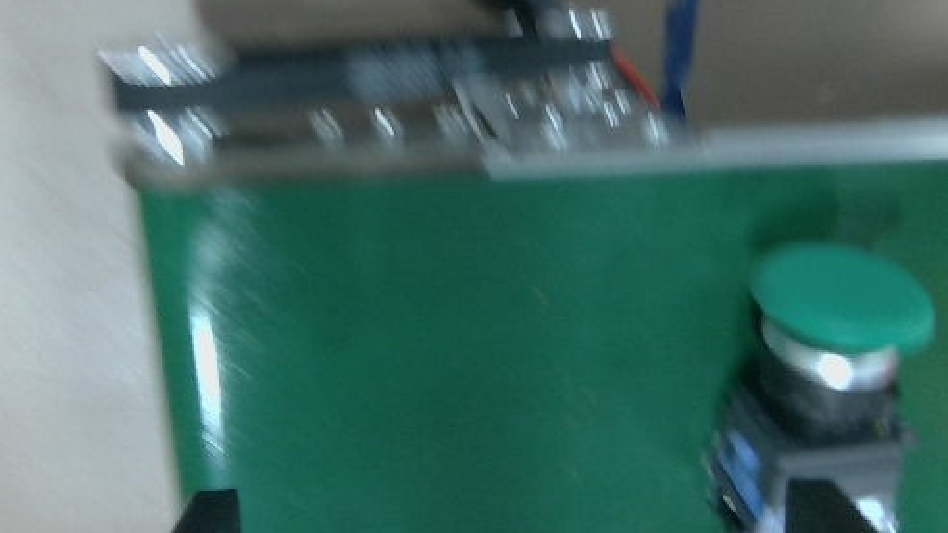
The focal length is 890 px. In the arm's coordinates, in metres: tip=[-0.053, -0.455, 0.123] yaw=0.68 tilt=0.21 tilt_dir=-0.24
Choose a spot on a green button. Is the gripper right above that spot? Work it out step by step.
Green button: at (839, 297)
Spot straight below the gripper: (458, 360)
Error right in the image: about 0.090 m
Error up in the image: about 0.014 m
Image right, in the arm's axes = (cos(yaw), sin(yaw)) = (cos(0.68), sin(0.68)) = (0.778, 0.629)
Image up, in the arm's axes = (-sin(yaw), cos(yaw)) = (-0.629, 0.778)
Move = error right * image right + error up * image up = 0.090 * (0.778, 0.629) + 0.014 * (-0.629, 0.778) = (0.061, 0.068) m
Target = tip + move = (-0.053, -0.455) + (0.061, 0.068) = (0.008, -0.387) m
Length of the move = sqrt(0.061^2 + 0.068^2) = 0.091 m
Lined up (within 0.02 m)? 0.091 >= 0.02, so no
